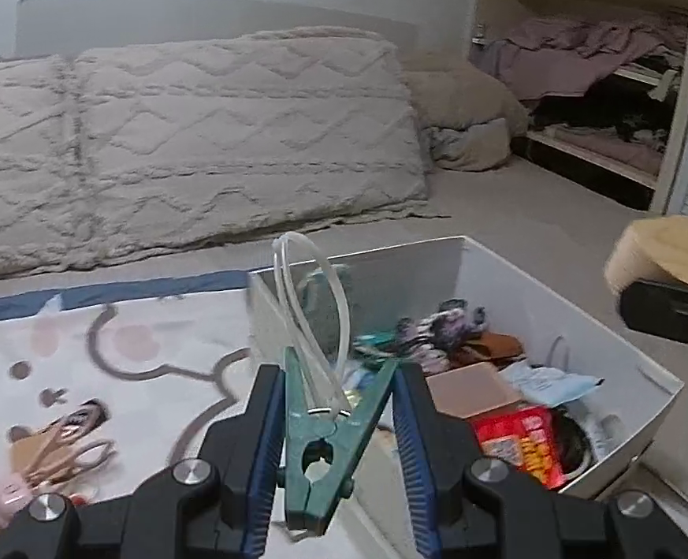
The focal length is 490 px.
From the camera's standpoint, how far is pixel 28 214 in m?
0.600

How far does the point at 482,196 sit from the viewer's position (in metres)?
1.075

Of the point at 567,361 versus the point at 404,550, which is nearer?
the point at 404,550

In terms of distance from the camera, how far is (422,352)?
1.488 feet

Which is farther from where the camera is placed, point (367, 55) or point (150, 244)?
point (367, 55)

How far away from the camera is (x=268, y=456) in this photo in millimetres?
89

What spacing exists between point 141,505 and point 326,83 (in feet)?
2.994

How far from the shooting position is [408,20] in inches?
54.17

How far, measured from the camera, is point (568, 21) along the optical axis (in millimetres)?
1251

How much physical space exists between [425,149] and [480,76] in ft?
1.089

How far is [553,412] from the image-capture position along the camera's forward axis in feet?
1.241

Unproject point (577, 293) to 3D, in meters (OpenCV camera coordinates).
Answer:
(0.379, 0.026, 0.723)

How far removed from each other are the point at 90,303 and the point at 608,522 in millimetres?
563

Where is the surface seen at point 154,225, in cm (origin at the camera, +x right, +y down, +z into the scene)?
(-29.6, -8.3, 71.1)

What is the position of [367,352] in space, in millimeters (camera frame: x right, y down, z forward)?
(23, 70, 462)

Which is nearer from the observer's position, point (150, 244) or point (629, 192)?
point (150, 244)

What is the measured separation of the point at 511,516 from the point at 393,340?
1.401 ft

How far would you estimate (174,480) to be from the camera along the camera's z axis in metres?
0.073

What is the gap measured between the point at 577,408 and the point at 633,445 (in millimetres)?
76

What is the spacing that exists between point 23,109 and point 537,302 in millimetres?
780

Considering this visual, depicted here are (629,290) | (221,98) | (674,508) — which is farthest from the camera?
(221,98)

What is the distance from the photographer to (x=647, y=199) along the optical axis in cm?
111.9

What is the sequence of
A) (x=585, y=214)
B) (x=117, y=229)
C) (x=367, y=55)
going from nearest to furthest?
(x=117, y=229) < (x=367, y=55) < (x=585, y=214)
